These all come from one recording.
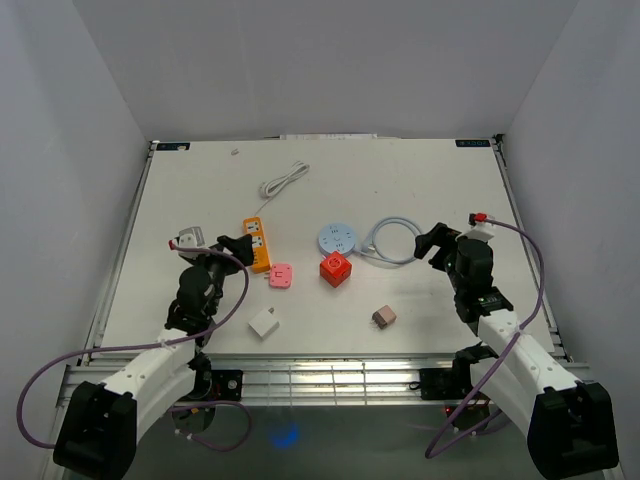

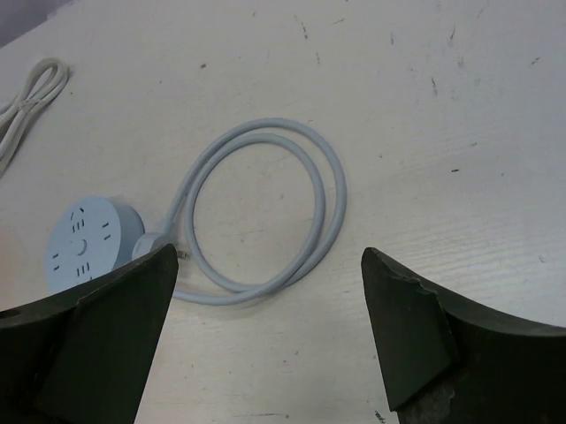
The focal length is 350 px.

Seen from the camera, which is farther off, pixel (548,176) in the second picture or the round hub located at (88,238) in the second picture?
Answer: The round hub located at (88,238) in the second picture
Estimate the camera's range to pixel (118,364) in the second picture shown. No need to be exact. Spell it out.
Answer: Ninety-eight millimetres
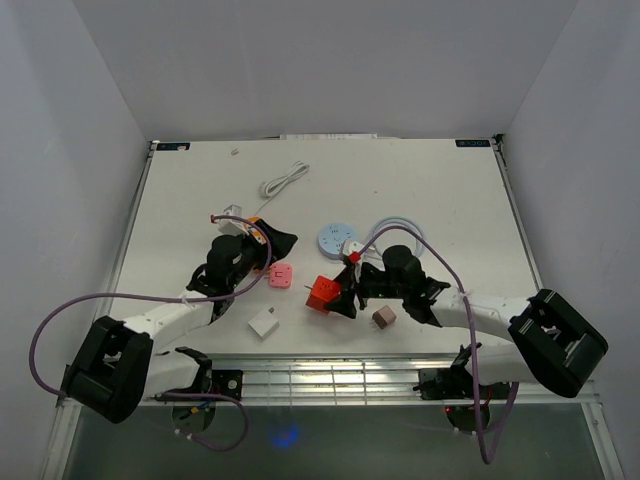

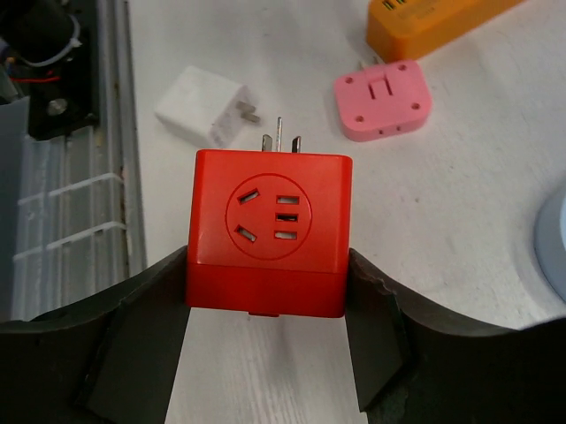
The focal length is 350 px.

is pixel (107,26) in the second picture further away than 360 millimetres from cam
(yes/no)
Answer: Yes
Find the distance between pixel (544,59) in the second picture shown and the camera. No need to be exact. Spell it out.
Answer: Two hundred thirty millimetres
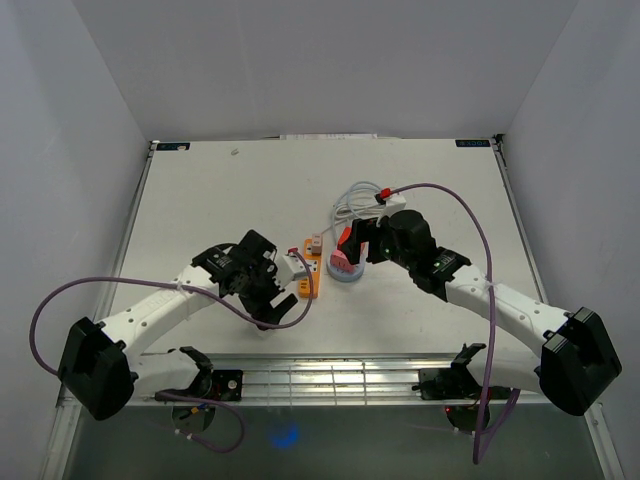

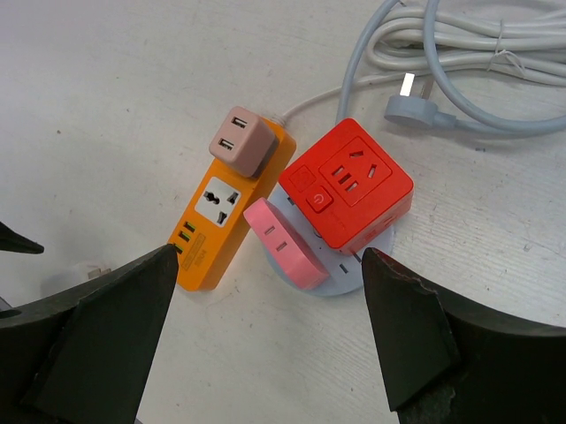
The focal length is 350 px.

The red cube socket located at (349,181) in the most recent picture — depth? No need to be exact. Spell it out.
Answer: One hundred ninety-nine millimetres
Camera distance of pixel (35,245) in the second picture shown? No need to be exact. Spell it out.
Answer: Three hundred eighty-nine millimetres
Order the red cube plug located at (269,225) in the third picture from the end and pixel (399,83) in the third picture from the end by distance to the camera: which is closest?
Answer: The red cube plug located at (269,225) in the third picture from the end
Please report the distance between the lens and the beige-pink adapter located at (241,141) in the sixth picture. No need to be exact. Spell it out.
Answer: Two hundred forty millimetres
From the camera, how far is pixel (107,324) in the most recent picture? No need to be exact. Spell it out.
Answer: Ninety-three millimetres
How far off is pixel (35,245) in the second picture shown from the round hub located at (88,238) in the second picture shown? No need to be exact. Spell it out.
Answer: One hundred twenty-eight millimetres
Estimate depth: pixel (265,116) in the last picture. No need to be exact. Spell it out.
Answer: Three hundred twenty-four millimetres
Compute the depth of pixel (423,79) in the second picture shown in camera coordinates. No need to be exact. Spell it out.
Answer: Two hundred sixty millimetres
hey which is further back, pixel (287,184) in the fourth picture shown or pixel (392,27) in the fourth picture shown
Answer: Pixel (392,27) in the fourth picture shown
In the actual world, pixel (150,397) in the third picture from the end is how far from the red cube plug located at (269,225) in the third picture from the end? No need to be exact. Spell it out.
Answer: Sixty-three millimetres
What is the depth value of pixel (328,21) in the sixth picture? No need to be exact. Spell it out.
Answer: Three hundred sixteen millimetres
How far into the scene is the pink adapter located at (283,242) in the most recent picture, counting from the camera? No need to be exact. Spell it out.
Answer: Two hundred nine millimetres
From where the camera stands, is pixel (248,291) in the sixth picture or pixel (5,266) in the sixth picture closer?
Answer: Pixel (248,291) in the sixth picture
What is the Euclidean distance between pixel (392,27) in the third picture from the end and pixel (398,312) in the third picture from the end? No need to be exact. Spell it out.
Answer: Two hundred forty-four millimetres
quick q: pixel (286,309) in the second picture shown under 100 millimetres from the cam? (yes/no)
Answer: No
